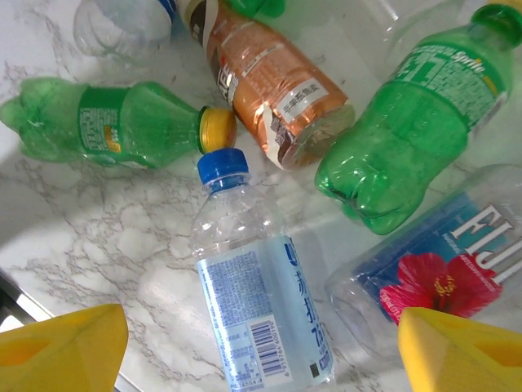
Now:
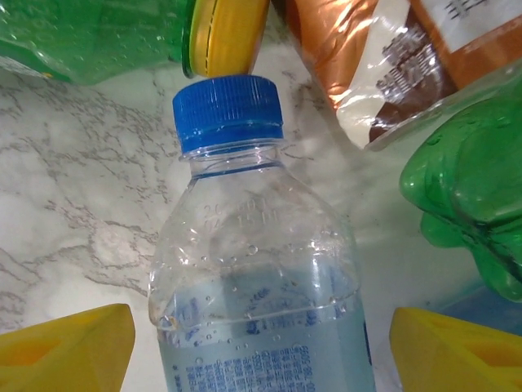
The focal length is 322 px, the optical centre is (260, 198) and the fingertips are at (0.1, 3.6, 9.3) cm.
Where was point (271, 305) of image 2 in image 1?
[239, 236]
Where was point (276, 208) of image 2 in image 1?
[242, 200]
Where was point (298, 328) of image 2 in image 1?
[251, 244]
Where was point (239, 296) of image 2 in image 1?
[227, 236]
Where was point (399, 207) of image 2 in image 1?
[331, 203]
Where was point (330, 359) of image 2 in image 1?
[267, 257]
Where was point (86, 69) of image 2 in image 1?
[162, 159]
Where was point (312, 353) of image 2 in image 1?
[257, 254]
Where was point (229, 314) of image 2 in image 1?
[222, 242]
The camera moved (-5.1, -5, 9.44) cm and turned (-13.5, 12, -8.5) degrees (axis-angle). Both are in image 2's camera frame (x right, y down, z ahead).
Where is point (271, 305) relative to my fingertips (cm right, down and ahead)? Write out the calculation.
In image 1: (239, 236)
Lens distortion: small
Without the rotation = (239, 236) rotated by (13.5, -12, 8.5) degrees = (169, 151)
Shift in y = 151 − 305 = -154 px
Pixels from centre = 151 − 198 = -47 px
Depth = (focal length × move down − pixels from centre × move ahead) / shift = (322 × (-5) − (-47) × 9.44) / (-154) = (-1610 − (-443.68)) / (-154) = -1166.32 / (-154) = 7.6 cm
Right of the camera = (x − centre x) × depth / focal length = (271 − 260) × 7.6 / 322 = 0.3 cm
Down from the camera = (y − centre y) × depth / focal length = (305 − 198) × 7.6 / 322 = 2.5 cm
From the fingertips = (right, down, depth) − fingertips = (0.3, 2.5, 7.6) − (0.1, 3.6, 9.3) = (0.2, -1.1, -1.7) cm
Between the fingers? maybe
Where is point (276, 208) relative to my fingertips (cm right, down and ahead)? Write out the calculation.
In image 1: (242, 200)
Lens distortion: small
Without the rotation = (242, 200) rotated by (13.5, -12, 8.5) degrees = (177, 113)
Shift in x = 177 − 276 = -99 px
Pixels from centre = 177 − 260 = -83 px
Depth = (focal length × move right − pixels from centre × move ahead) / shift = (322 × (-5.1) − (-83) × 9.44) / (-99) = (-1642.2 − (-783.52)) / (-99) = -858.68 / (-99) = 8.7 cm
Right of the camera = (x − centre x) × depth / focal length = (276 − 260) × 8.7 / 322 = 0.4 cm
Down from the camera = (y − centre y) × depth / focal length = (208 − 198) × 8.7 / 322 = 0.3 cm
From the fingertips = (right, down, depth) − fingertips = (0.4, 0.3, 8.7) − (0.1, 3.6, 9.3) = (0.3, -3.3, -0.6) cm
Between the fingers? no
